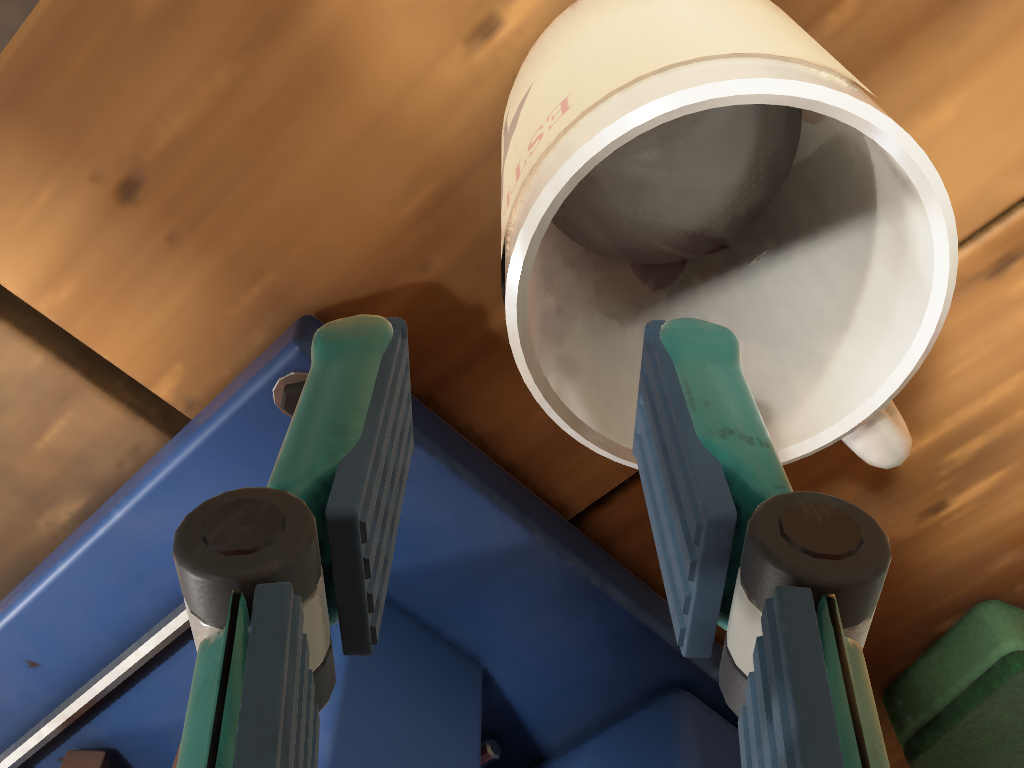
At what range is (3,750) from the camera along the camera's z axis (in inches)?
14.15

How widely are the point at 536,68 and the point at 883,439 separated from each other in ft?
0.36

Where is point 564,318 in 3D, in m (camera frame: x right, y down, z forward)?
(0.012, -0.015, 0.216)

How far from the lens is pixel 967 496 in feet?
1.05

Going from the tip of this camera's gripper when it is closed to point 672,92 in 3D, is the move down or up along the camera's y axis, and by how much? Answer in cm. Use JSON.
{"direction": "up", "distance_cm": 5.4}

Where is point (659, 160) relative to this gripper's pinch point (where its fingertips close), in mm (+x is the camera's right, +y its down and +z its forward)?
(36, -66, 113)

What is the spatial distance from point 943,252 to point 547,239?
0.10 metres

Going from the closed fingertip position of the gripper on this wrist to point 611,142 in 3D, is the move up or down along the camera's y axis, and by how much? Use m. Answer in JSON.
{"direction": "up", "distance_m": 0.047}

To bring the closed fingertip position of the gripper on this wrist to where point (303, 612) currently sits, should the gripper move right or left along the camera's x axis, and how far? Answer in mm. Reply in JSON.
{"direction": "left", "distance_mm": 24}

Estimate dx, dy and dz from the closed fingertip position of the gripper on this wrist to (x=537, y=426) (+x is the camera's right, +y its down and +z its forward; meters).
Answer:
(0.006, 0.005, 0.167)

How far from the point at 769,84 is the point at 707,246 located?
0.11 metres

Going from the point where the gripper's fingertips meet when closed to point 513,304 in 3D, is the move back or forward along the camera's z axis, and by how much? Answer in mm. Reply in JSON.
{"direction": "forward", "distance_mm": 33}

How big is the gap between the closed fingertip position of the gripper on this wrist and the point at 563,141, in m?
0.06

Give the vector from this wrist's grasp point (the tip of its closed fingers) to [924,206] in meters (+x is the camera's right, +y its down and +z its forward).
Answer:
(0.068, -0.038, 0.025)

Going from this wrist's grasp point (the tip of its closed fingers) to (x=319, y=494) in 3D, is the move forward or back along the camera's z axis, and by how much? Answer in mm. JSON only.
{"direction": "back", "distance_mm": 25}

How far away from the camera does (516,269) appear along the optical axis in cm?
16.6

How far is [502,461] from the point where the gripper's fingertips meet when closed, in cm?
17.5

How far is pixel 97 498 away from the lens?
31.8cm

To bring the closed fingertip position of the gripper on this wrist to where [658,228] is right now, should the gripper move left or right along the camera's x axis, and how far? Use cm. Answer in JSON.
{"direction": "right", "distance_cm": 3.8}

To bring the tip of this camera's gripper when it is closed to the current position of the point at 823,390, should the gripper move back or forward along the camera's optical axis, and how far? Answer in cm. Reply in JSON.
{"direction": "forward", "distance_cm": 5.8}
